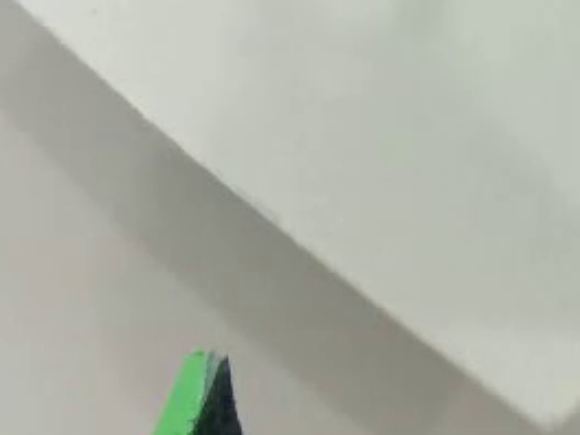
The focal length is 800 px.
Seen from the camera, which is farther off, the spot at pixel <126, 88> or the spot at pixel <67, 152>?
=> the spot at pixel <67, 152>
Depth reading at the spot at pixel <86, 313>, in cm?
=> 37.0 cm
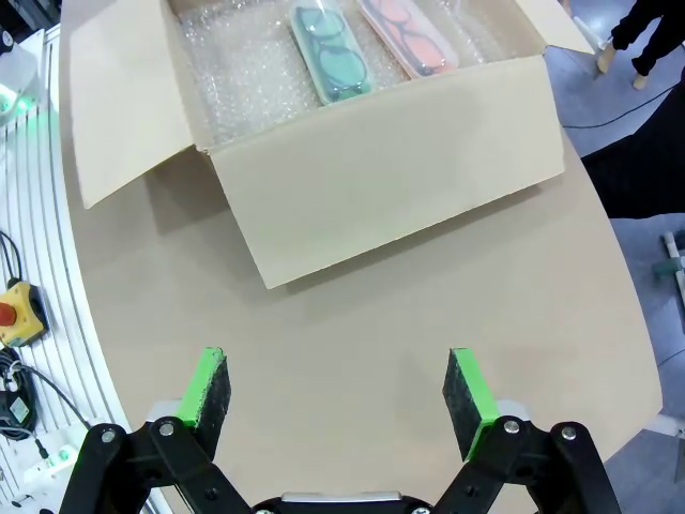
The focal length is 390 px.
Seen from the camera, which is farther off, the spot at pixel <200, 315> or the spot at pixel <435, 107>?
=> the spot at pixel <200, 315>
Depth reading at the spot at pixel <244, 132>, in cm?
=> 38.1 cm
